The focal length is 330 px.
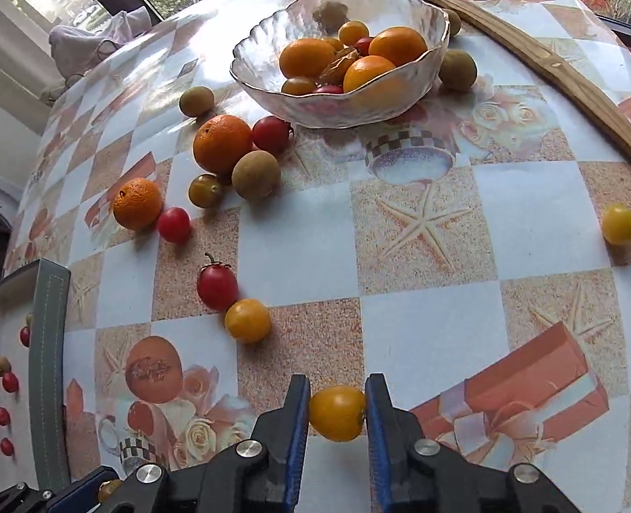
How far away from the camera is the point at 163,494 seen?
0.179 ft

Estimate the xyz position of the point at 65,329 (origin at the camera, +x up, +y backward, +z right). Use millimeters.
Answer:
(-54, -223, -219)

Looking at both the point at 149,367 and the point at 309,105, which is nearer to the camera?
the point at 309,105

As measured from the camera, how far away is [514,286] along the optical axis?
13.1 centimetres

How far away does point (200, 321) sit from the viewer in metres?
0.176

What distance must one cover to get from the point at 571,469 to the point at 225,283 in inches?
7.54

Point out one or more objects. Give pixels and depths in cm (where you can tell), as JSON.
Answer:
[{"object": "orange-yellow cherry tomato", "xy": [337, 412], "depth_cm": 10.5}, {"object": "glass bowl", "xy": [344, 96]}, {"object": "lone yellow tomato", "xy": [620, 224]}, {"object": "brown round fruit", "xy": [458, 70], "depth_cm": 16.1}]

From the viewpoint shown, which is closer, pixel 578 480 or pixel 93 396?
pixel 578 480

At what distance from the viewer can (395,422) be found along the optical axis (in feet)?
0.279

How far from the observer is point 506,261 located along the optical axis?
0.136 m

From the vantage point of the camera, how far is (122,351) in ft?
0.624

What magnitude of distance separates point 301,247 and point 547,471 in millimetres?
164

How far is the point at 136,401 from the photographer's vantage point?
0.175 meters

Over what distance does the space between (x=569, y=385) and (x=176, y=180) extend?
0.267m

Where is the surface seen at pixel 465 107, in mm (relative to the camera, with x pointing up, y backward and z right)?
(92, -170, 87)

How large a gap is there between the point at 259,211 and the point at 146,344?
10.8 cm

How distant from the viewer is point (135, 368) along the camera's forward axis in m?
0.182
